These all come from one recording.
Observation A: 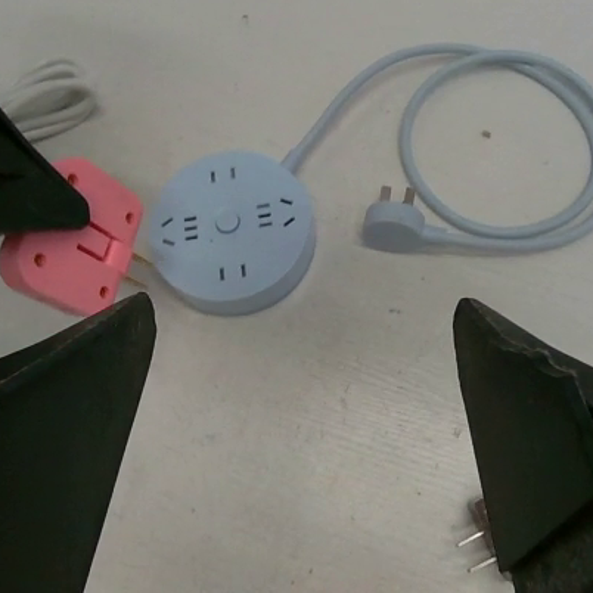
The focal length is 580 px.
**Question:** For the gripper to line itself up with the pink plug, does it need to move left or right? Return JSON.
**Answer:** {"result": "left"}

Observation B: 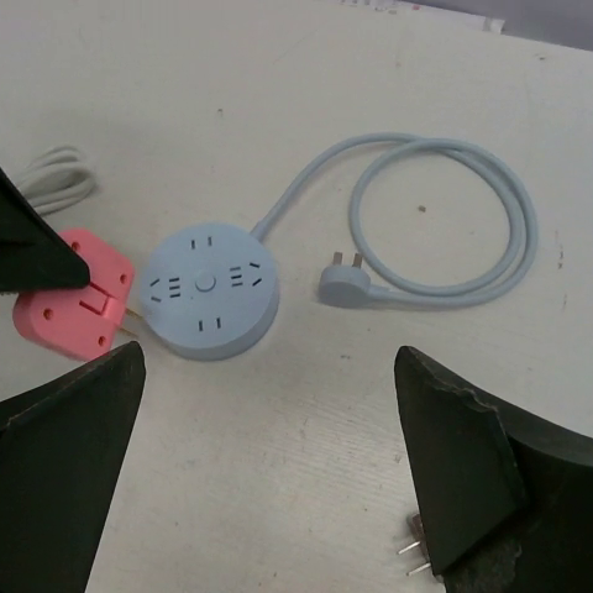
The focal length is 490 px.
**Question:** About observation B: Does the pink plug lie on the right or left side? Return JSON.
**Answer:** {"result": "left"}

